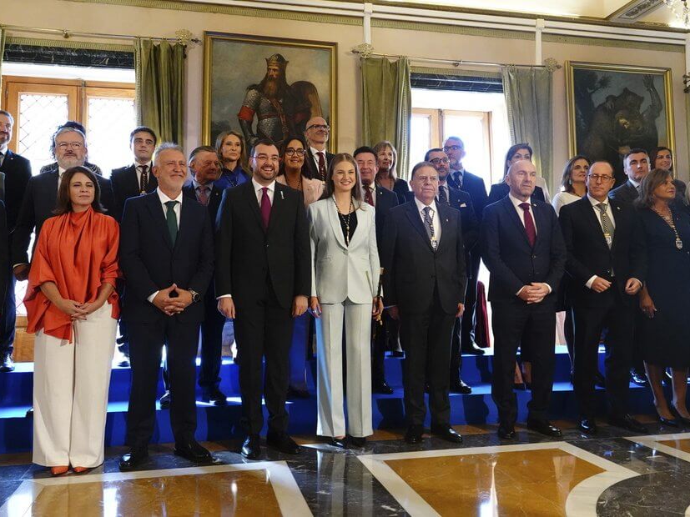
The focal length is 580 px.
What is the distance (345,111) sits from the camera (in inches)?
243

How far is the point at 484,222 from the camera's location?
388cm

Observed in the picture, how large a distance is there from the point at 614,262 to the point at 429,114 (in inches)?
161

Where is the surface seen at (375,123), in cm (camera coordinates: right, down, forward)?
(31, -142, 607)

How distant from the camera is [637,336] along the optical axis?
425 centimetres

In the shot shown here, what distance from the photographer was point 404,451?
3349 millimetres

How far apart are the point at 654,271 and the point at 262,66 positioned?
4071mm

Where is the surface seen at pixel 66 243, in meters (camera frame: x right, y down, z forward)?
(-1.45, -0.08, 2.94)

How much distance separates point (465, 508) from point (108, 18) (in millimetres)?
5480

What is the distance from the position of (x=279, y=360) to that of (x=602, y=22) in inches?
235

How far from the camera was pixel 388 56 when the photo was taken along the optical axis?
6250 millimetres

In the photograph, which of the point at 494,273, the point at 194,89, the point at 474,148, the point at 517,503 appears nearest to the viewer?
the point at 517,503

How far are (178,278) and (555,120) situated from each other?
17.1 feet

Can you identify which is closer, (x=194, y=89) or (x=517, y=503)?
(x=517, y=503)

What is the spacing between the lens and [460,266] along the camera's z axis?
3677mm

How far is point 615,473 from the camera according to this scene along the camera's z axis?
3.04 meters

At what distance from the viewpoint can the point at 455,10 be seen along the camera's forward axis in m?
6.51

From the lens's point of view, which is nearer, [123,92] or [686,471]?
[686,471]

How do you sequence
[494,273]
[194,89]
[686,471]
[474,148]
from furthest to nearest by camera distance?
[474,148]
[194,89]
[494,273]
[686,471]

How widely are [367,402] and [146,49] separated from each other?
4.19 meters

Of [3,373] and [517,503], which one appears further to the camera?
[3,373]

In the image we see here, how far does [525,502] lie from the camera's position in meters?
2.61

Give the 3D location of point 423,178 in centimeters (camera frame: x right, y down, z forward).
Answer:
(49, -50, 362)
